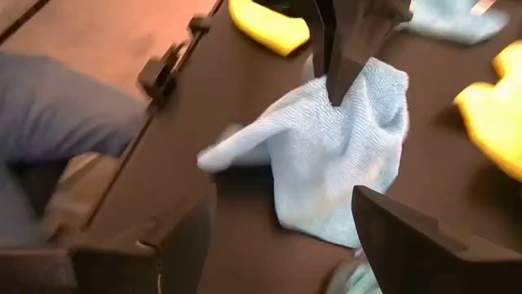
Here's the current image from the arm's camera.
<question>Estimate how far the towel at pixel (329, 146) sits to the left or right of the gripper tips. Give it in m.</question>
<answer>0.045 metres to the right.</answer>
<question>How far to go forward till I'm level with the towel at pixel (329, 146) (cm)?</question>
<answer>10.7 centimetres.</answer>
